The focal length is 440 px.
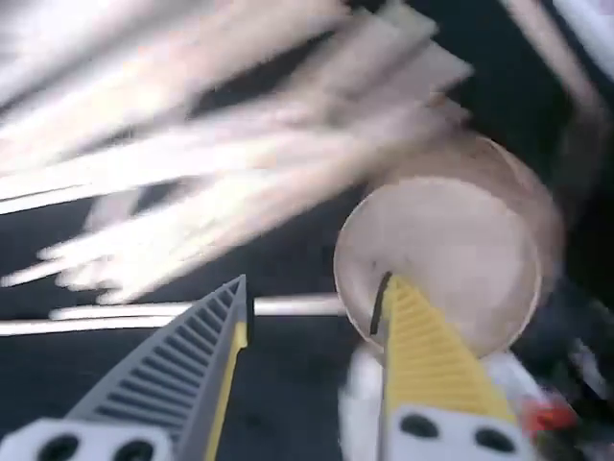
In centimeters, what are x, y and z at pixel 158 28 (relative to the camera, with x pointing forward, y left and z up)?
(19.5, 6.1, 8.8)

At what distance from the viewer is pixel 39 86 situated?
0.682 feet

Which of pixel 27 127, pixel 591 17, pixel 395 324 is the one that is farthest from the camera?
pixel 27 127

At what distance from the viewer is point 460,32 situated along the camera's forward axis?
18.4cm

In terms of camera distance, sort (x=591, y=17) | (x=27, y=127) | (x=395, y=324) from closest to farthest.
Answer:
(x=395, y=324)
(x=591, y=17)
(x=27, y=127)

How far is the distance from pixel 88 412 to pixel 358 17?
17.3 centimetres

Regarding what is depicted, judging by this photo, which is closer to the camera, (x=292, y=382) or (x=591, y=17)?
(x=591, y=17)

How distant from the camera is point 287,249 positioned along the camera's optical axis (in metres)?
0.22

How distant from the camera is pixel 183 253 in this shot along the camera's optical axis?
22.1cm

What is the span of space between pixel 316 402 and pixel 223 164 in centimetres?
13.7

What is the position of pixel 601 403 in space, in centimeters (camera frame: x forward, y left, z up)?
(21.5, -15.1, -8.9)

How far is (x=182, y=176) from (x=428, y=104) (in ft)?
0.39

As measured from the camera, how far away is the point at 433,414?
3.04 inches

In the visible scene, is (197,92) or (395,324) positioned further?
(197,92)

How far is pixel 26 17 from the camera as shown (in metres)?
0.20

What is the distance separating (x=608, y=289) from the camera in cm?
20.7

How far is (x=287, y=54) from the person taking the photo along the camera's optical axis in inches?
7.53

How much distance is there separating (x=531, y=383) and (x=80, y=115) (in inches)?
10.04

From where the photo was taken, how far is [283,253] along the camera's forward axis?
21.7 centimetres

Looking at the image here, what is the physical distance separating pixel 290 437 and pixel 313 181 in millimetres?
146

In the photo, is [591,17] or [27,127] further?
[27,127]

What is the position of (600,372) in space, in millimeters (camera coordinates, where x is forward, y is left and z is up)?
(218, -152, -74)
